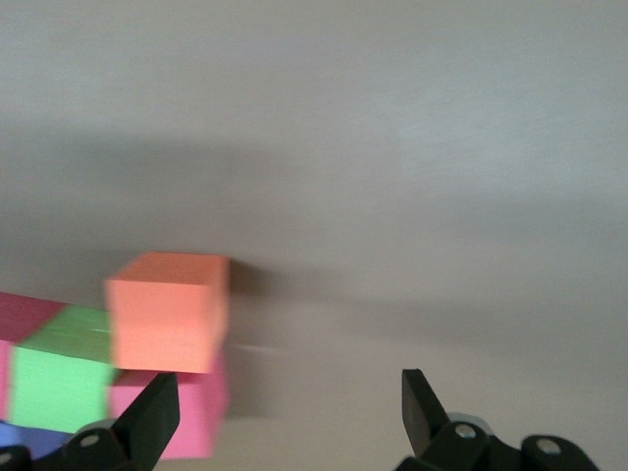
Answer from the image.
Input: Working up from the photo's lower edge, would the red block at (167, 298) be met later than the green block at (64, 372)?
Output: Yes.
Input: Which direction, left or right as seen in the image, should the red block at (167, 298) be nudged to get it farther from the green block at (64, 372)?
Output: Right.
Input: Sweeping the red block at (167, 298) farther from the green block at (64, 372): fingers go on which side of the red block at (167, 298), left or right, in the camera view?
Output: Left.
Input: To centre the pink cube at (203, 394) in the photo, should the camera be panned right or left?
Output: Left.
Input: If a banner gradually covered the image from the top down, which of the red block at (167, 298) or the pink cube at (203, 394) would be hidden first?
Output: The red block.
